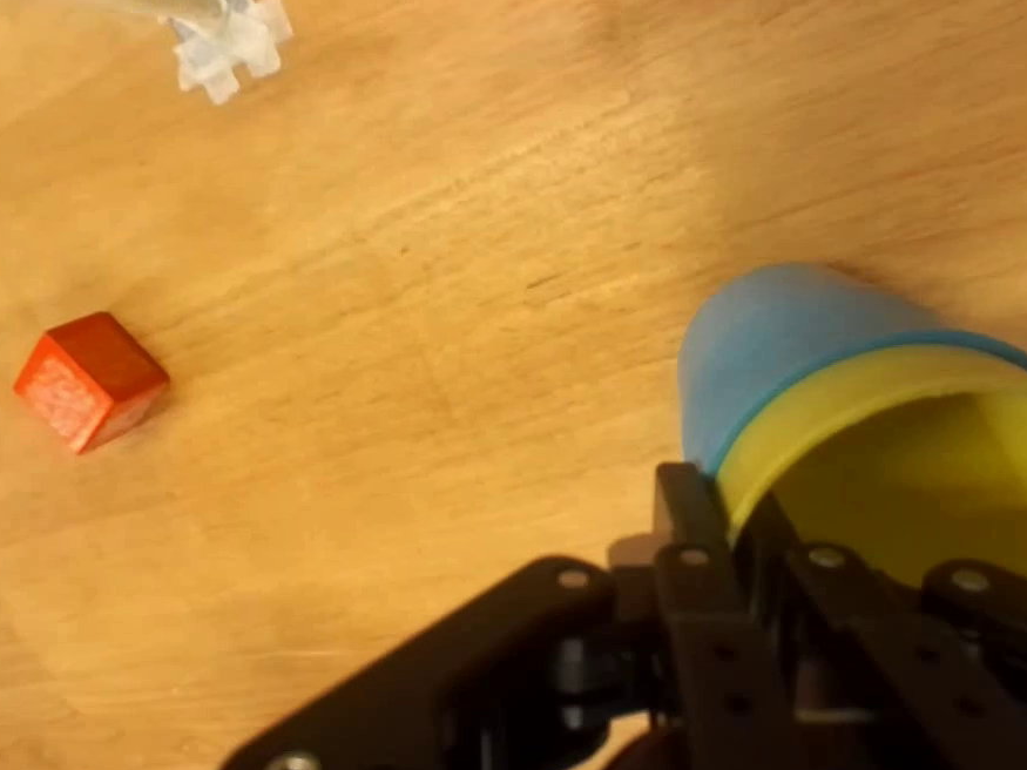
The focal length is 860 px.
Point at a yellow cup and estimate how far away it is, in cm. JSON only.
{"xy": [928, 456], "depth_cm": 18.8}
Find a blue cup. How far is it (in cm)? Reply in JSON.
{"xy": [794, 318], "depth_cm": 18.0}
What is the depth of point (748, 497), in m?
0.14
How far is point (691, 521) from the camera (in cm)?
14.2
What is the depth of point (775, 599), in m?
0.13
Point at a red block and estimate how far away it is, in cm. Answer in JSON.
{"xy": [89, 383], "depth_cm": 31.1}
